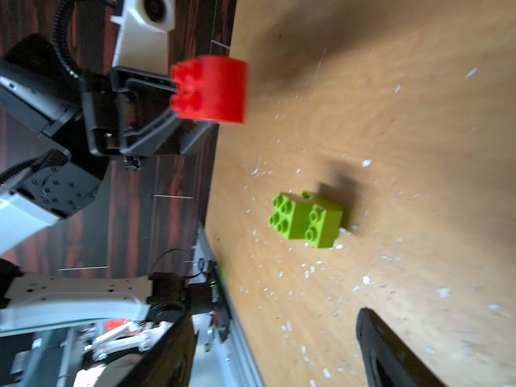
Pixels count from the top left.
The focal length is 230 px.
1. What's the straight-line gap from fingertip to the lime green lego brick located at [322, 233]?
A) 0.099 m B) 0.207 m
A
